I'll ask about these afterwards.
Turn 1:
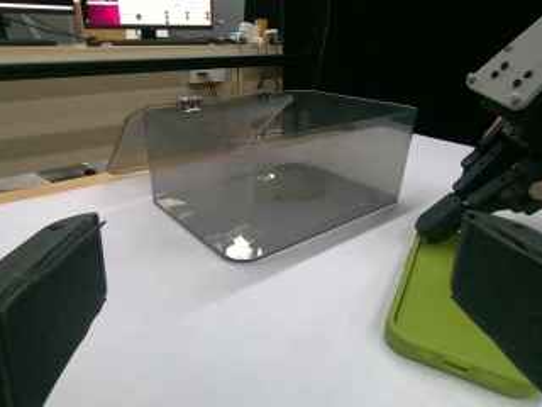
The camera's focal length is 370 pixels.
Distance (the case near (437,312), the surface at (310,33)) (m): 1.487
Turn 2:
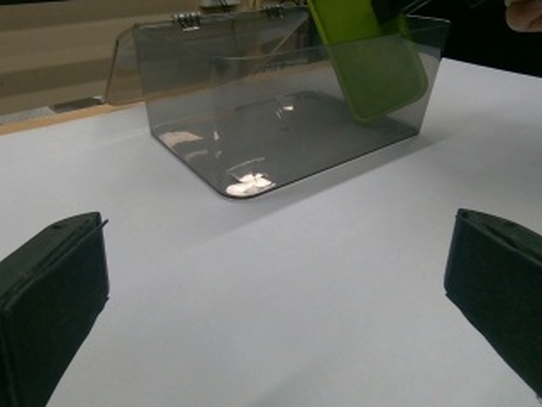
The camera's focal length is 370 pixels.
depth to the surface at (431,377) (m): 0.162
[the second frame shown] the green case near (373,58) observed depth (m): 0.277
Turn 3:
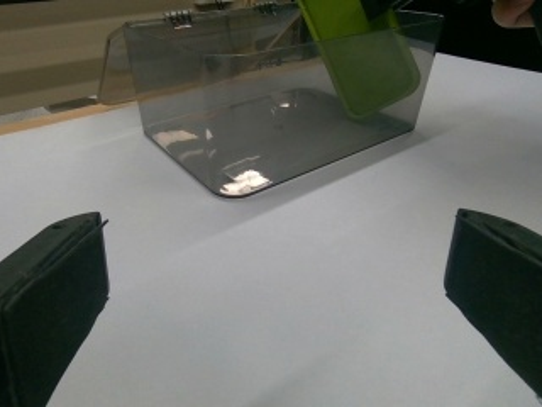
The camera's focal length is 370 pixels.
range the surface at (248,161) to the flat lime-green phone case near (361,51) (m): 0.114
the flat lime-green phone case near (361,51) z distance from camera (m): 0.269
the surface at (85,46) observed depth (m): 1.239
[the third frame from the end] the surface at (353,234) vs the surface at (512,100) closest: surface at (512,100)
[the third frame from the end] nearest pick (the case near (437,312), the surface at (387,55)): case near (437,312)
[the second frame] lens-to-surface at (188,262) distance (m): 0.212
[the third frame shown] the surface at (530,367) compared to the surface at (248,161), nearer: surface at (530,367)
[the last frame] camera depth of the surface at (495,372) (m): 0.163
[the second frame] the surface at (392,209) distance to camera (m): 0.264
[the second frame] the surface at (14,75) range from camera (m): 1.137
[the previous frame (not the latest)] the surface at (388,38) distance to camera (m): 0.276
